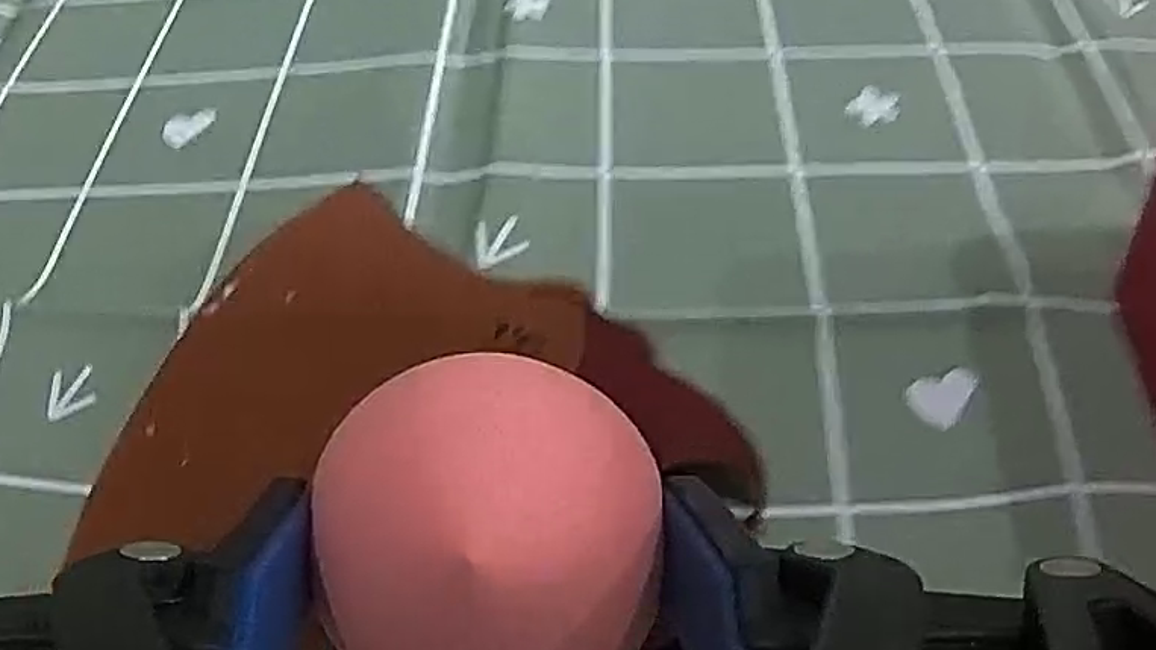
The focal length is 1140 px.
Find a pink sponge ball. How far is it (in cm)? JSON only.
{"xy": [488, 493], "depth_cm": 12.1}
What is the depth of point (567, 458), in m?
0.126
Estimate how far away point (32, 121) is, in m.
0.317
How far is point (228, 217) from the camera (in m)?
0.275
